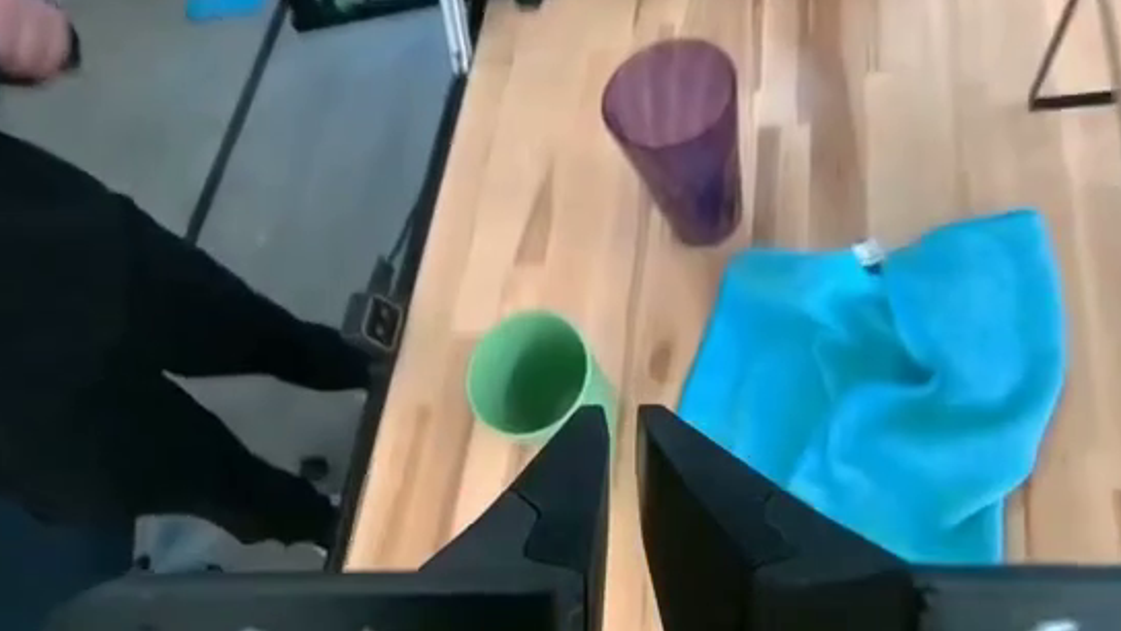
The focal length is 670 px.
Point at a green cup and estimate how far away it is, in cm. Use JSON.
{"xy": [528, 376], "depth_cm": 49.7}
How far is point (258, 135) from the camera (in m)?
2.142
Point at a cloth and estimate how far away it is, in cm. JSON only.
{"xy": [889, 378], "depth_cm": 45.5}
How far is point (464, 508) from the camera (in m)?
0.540
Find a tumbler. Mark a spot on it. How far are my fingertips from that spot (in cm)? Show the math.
Where the fingertips would meet: pixel (627, 431), depth ~ 10.9 cm
Tumbler: pixel (674, 130), depth ~ 44.0 cm
Ahead = object depth - fingertip depth = 44.0 - 10.9 = 33.1 cm
Right of the fingertips ~ 6.3 cm
Down from the fingertips ~ -14.2 cm
Distance = sqrt(ahead**2 + right**2 + down**2) = sqrt(33.1**2 + 6.3**2 + (-14.2)**2) = 36.6 cm
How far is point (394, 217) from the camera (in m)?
1.799
